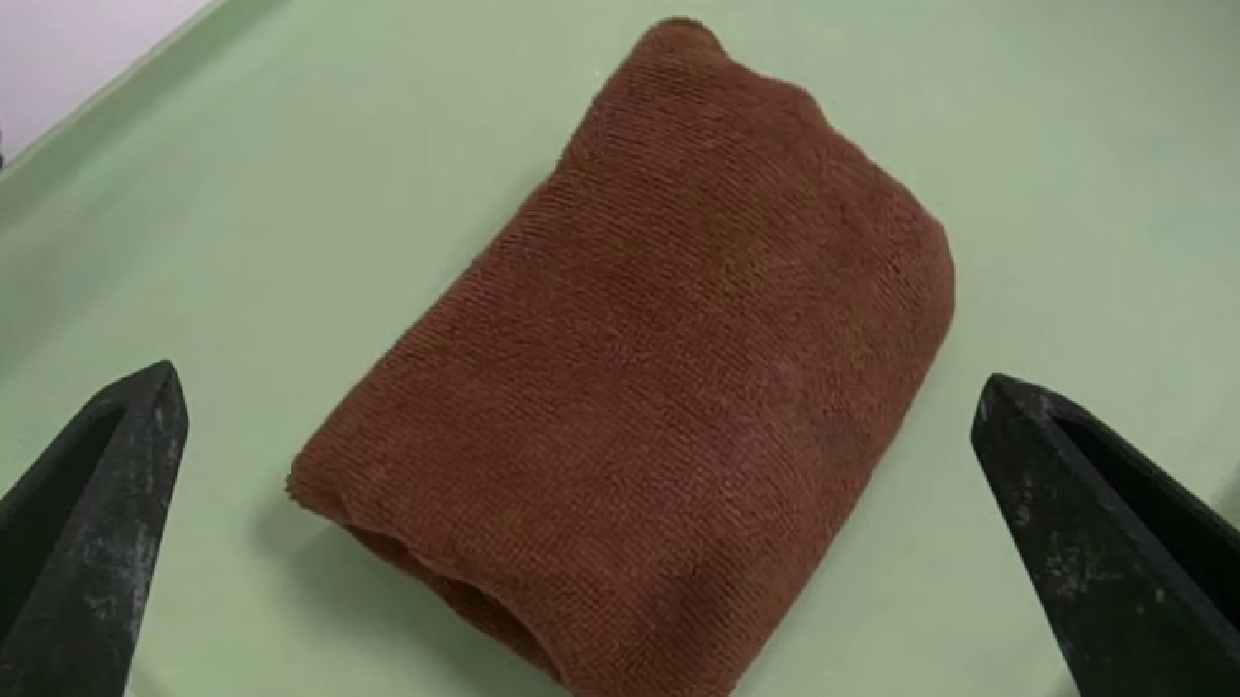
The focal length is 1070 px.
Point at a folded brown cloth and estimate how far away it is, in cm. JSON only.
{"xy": [633, 384], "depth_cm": 17.8}
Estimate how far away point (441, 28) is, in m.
0.284
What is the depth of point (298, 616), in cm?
23.0
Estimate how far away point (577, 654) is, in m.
0.177
